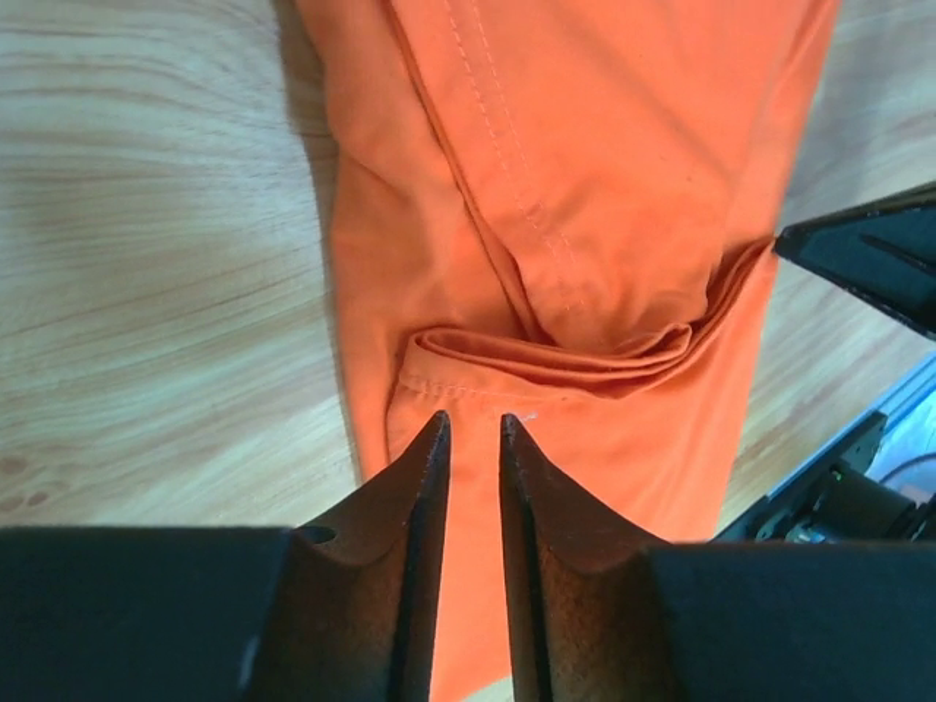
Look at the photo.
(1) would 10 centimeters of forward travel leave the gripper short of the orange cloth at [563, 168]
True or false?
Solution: false
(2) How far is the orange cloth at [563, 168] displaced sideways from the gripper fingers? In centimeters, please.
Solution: I need to move sideways to line up with the orange cloth at [563, 168], and the move is 2.7 centimeters right.
